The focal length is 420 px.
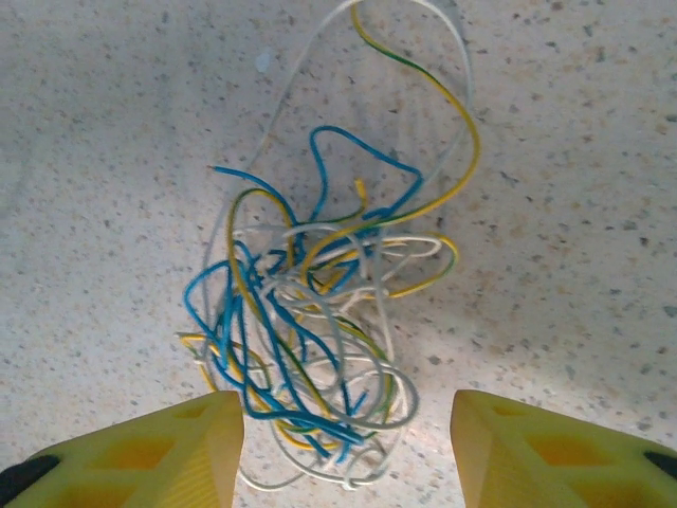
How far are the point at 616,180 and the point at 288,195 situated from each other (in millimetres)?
113

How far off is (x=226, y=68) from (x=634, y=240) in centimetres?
16.7

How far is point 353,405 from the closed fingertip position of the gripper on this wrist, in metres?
0.065

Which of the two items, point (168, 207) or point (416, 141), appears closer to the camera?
point (416, 141)

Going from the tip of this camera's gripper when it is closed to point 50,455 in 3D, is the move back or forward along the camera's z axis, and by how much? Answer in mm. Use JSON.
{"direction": "back", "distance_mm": 28}

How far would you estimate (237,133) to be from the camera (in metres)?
0.178

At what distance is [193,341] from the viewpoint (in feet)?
0.621

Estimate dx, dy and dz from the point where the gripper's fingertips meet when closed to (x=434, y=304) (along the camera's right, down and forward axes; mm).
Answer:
(31, -19, 51)

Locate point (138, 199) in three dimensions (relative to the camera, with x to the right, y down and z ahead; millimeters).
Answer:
(-100, -29, 203)

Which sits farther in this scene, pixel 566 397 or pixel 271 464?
pixel 271 464

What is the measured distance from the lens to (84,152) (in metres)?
0.220

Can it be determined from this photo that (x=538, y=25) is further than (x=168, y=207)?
No

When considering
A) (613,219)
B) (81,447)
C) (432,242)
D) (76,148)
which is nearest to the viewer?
(81,447)

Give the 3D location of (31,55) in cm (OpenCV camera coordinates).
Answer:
(-17.9, -11.7, 23.8)

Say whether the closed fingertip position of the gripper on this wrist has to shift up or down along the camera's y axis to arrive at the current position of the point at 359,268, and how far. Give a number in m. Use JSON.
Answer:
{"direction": "up", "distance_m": 0.031}

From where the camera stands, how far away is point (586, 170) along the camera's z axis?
4.91 inches

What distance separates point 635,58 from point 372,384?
0.133m

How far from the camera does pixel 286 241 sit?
0.158 m

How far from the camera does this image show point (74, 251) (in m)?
0.224

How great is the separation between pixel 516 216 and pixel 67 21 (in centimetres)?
25.3

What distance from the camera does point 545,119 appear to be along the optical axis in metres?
0.129

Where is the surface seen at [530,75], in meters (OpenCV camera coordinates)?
(0.061, -0.058, 0.131)

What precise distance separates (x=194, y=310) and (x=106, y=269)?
0.065 meters

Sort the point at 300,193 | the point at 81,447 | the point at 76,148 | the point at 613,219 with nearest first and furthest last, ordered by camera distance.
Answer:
1. the point at 81,447
2. the point at 613,219
3. the point at 300,193
4. the point at 76,148

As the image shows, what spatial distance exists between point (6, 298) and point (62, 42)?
0.155 metres

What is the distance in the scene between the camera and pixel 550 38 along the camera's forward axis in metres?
0.128

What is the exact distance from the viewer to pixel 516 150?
133mm
